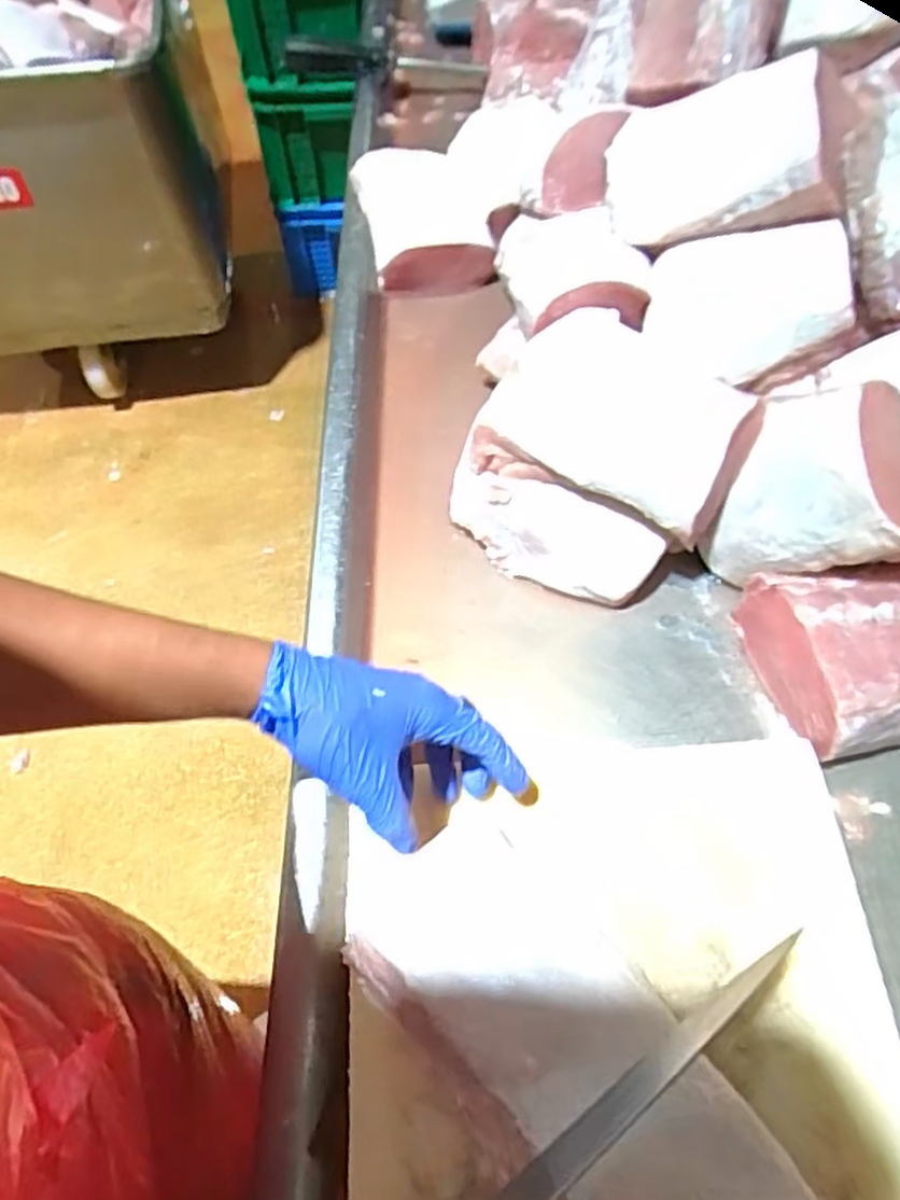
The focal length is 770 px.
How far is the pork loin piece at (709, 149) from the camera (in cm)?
58.6
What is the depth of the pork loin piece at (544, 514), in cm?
57.9
